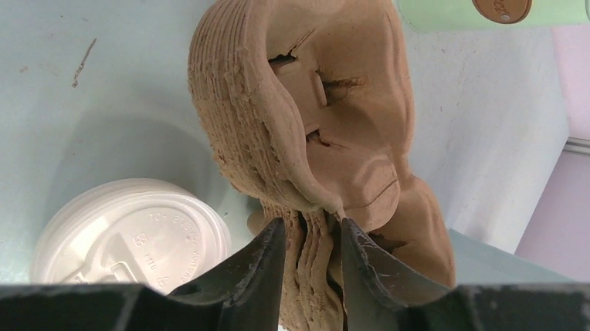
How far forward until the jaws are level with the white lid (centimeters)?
0.9cm

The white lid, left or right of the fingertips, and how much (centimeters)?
left: 9.1cm

